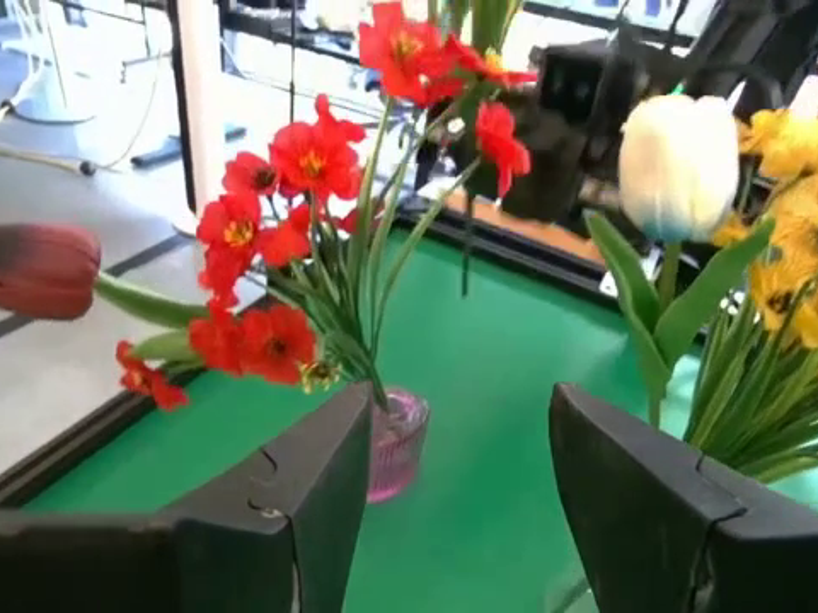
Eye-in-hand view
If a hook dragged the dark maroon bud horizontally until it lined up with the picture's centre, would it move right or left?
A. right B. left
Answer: A
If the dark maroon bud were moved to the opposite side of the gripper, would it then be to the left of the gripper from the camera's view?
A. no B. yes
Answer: A
